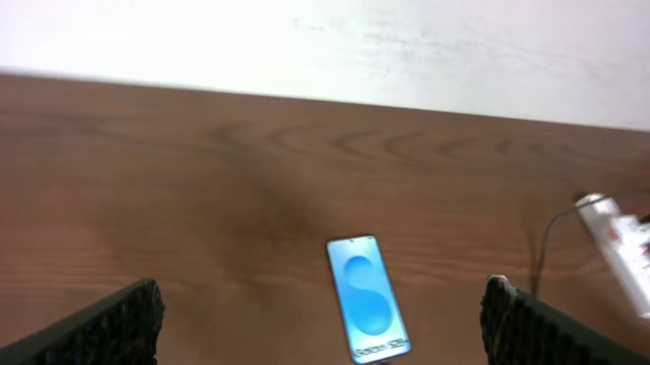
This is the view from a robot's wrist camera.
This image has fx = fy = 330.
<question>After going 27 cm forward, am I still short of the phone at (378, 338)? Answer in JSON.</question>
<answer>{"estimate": false}</answer>
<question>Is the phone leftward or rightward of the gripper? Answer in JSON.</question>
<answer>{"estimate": "right"}</answer>
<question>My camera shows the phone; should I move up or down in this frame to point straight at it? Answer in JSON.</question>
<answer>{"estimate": "down"}</answer>
